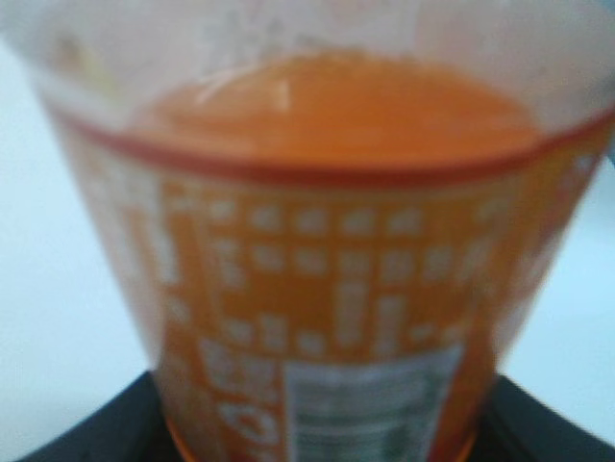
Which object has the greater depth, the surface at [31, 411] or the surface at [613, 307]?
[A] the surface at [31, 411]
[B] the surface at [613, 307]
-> B
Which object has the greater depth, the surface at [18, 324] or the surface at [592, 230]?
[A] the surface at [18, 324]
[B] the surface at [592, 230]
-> B
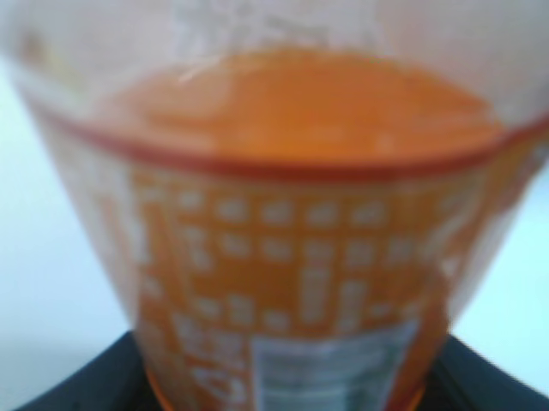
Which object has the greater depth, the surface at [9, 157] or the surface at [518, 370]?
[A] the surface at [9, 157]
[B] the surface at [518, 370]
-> A
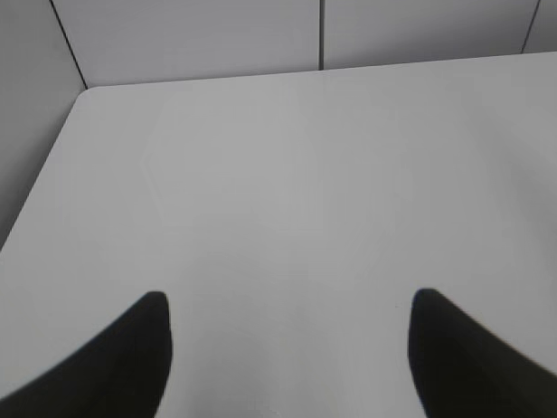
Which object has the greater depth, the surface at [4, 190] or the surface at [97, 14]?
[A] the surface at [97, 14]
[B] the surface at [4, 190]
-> A
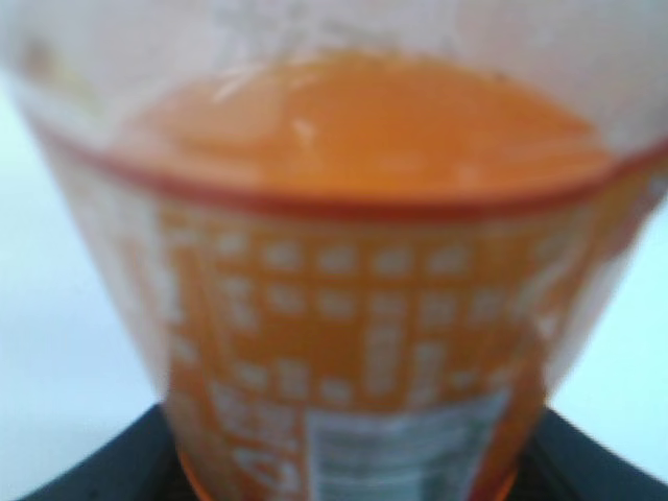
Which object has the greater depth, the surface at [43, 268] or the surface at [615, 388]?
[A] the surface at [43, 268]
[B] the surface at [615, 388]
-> A
